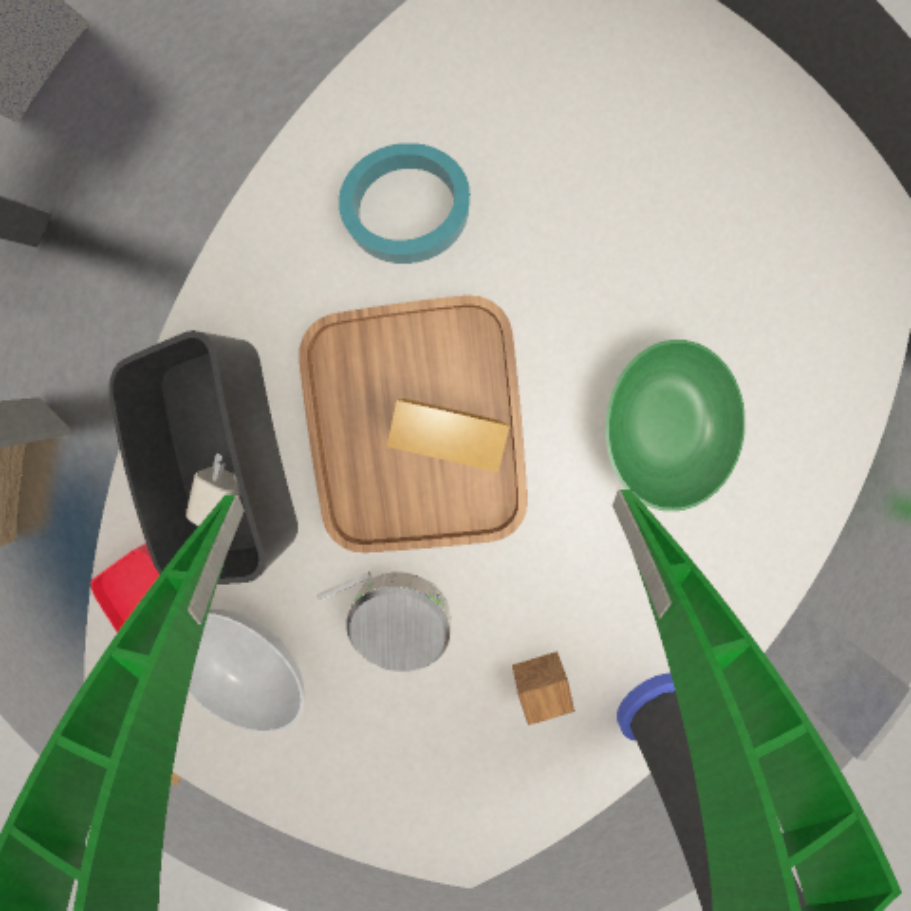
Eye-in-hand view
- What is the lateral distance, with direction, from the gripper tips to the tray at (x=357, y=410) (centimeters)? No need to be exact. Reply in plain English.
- Something like 5 cm to the left.
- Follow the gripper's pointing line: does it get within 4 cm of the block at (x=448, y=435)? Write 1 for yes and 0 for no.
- 0
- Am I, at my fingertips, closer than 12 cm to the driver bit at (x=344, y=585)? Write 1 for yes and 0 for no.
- 0
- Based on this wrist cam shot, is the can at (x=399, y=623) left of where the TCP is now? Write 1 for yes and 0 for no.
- 1
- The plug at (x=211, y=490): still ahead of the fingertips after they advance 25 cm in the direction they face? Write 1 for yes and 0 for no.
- 0
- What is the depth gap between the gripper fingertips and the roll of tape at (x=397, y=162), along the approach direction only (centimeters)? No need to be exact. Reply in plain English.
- About 28 cm.
